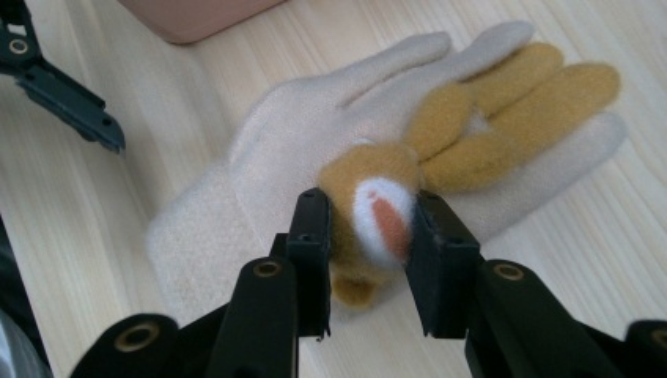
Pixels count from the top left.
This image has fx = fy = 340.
How much distance separates the camera from the cream glove at [315, 142]?
Options: 17.9 cm | 11.0 cm

11.0 cm

Find which of the mustard-yellow glove at [441, 134] and the point at [342, 43] lies farther from the camera.
Options: the mustard-yellow glove at [441, 134] | the point at [342, 43]

the point at [342, 43]

Please compare the point at [554, 133] and the point at [666, 147] and say which is nearer to the camera.
Options: the point at [666, 147] | the point at [554, 133]

the point at [554, 133]

depth from camera for the point at [239, 24]
Options: 11.5 cm | 22.7 cm

22.7 cm

Does the point at [537, 235] appear deeper in the image than the point at [560, 170]?
Options: Yes | No

Yes

What is the Euclidean distance between the mustard-yellow glove at [441, 134] and the cream glove at [315, 142]?
Options: 0.8 cm | 3.9 cm | 2.3 cm | 1.3 cm

3.9 cm

How far is the point at [585, 57] from me, looking through this camera?
Options: 37.1 cm | 21.2 cm

21.2 cm

So how far is the point at [554, 133] from the point at [239, 24]?
Options: 8.8 cm | 30.1 cm | 13.2 cm | 20.0 cm

20.0 cm

